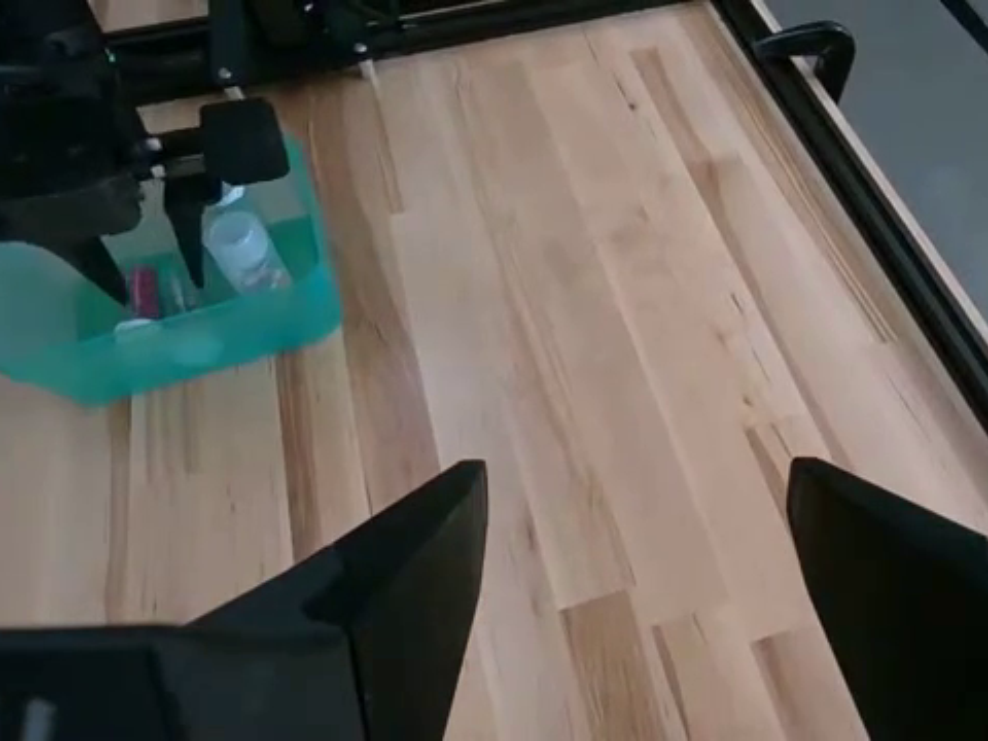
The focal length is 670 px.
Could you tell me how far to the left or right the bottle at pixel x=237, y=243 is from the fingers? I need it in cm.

left 21.2cm

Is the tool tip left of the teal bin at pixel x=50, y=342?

no

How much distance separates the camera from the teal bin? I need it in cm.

38.7cm

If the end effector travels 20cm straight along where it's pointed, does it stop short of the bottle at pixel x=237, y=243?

yes

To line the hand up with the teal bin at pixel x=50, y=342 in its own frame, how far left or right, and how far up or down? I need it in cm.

left 32.5cm, down 6.5cm

